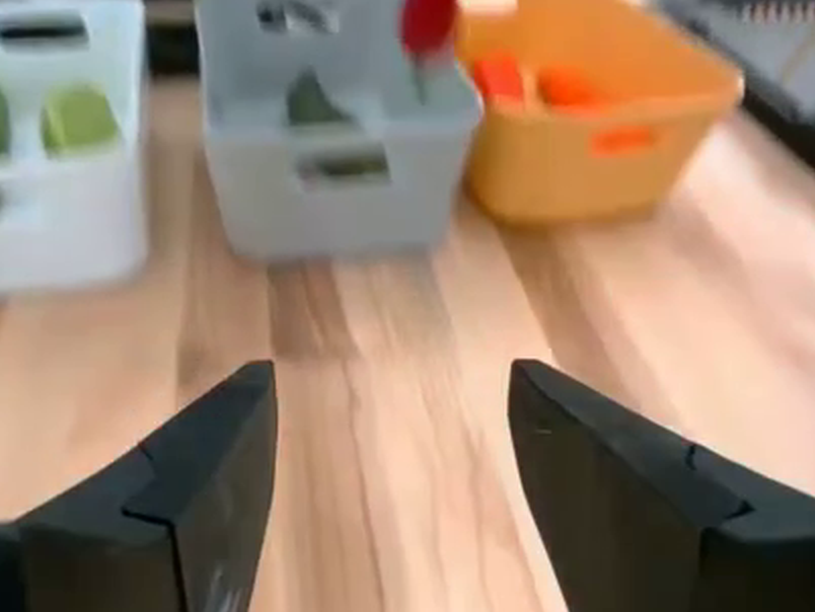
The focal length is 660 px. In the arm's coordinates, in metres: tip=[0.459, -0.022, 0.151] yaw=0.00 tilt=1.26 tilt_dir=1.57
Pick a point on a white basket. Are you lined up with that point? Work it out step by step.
White basket: at (9, 142)
Where the gripper would land if lowered vertically: below the image
Gap right in the image ≈ -0.210 m
Gap up in the image ≈ 0.292 m
Image right, in the arm's axes = (cos(yaw), sin(yaw)) = (cos(0.00), sin(0.00)) = (1.000, 0.000)
Image up, in the arm's axes = (-sin(yaw), cos(yaw)) = (0.000, 1.000)
Move = gap right * image right + gap up * image up = -0.210 * (1.000, 0.000) + 0.292 * (0.000, 1.000) = (-0.210, 0.292) m
Goal = tip + move = (0.459, -0.022) + (-0.210, 0.292) = (0.249, 0.270) m
Distance to move = sqrt((-0.210)^2 + 0.292^2) = 0.360 m
Lined up (within 0.02 m)? 0.360 >= 0.02, so no
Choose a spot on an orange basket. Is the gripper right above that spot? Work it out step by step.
Orange basket: at (597, 78)
Where the gripper would land if lowered vertically: below the image
Gap right in the image ≈ 0.173 m
Gap up in the image ≈ 0.369 m
Image right, in the arm's axes = (cos(yaw), sin(yaw)) = (cos(0.00), sin(0.00)) = (1.000, 0.000)
Image up, in the arm's axes = (-sin(yaw), cos(yaw)) = (0.000, 1.000)
Move = gap right * image right + gap up * image up = 0.173 * (1.000, 0.000) + 0.369 * (0.000, 1.000) = (0.173, 0.369) m
Goal = tip + move = (0.459, -0.022) + (0.173, 0.369) = (0.632, 0.347) m
Distance to move = sqrt(0.173^2 + 0.369^2) = 0.408 m
Lined up (within 0.02 m)? 0.408 >= 0.02, so no
